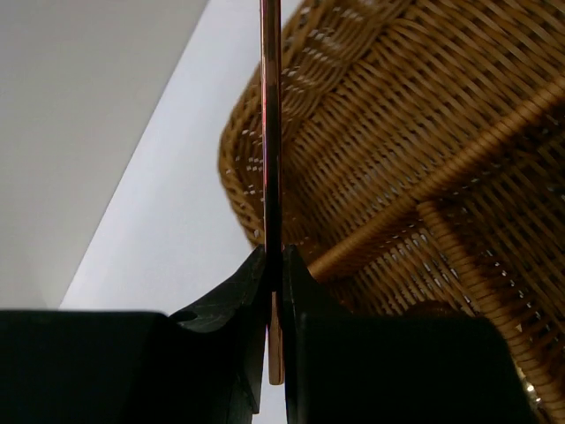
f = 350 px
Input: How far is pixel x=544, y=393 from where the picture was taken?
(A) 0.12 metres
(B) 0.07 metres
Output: A
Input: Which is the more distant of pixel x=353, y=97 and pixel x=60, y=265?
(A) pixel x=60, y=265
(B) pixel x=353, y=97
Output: A
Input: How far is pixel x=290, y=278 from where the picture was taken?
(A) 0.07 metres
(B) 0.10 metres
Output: B
